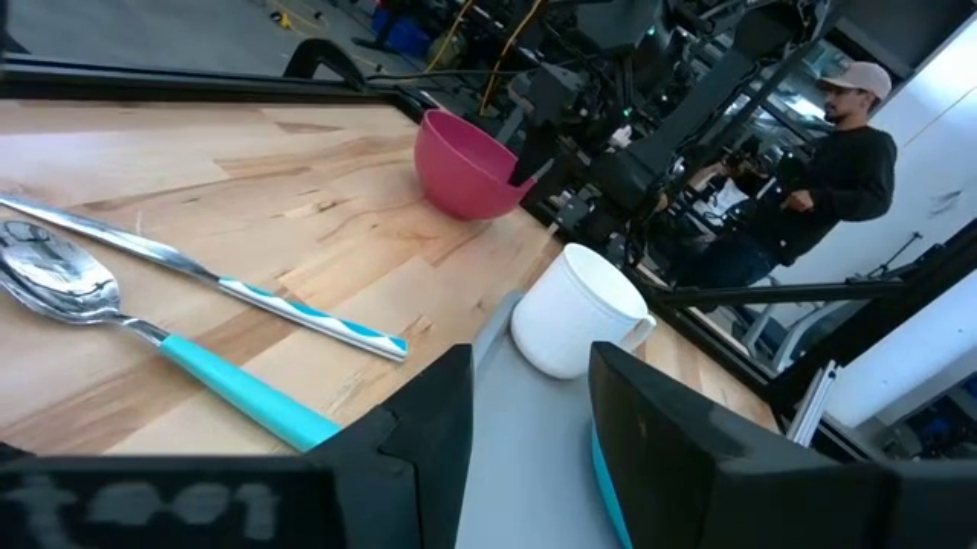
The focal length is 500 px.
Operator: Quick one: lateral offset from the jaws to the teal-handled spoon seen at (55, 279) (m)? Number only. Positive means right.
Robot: -0.203
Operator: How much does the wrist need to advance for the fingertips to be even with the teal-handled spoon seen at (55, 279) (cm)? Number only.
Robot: 10.5
